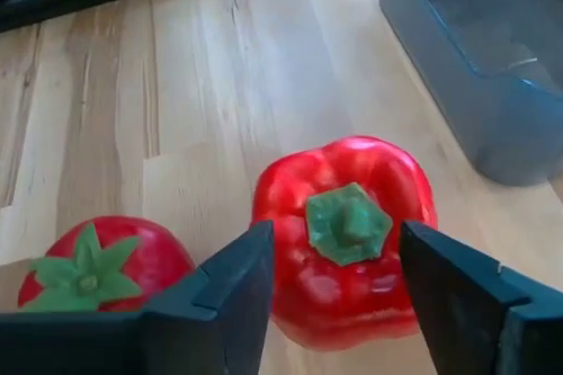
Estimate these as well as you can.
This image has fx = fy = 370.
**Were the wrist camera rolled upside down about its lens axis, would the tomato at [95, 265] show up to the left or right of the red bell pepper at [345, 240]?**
right

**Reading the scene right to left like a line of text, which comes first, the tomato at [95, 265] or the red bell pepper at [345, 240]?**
the red bell pepper

